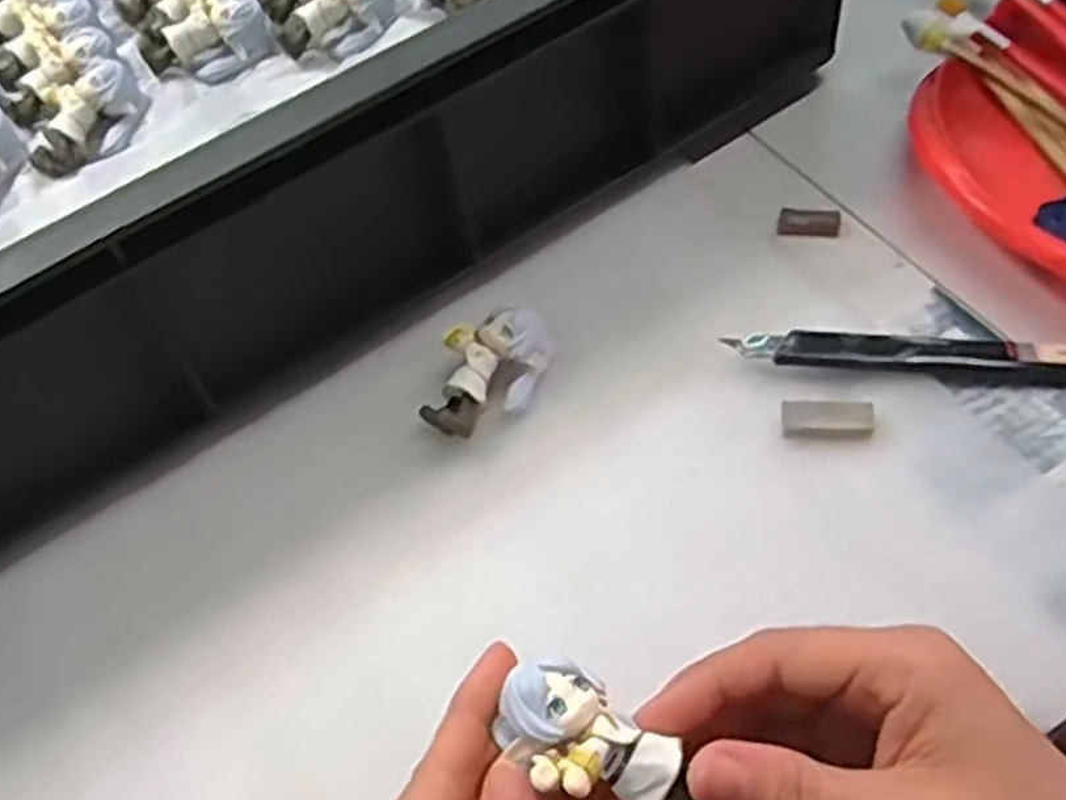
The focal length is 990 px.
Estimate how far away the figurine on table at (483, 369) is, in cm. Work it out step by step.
Edge pixels: (509, 306), (464, 440)
True span ≈ 5.8 cm
Apparent span = √((509 − 464)² + (440 − 306)²) = 141 px
Depth = focal length × true span / apparent span = 990 × 5.8 / 141 = 40.7 cm
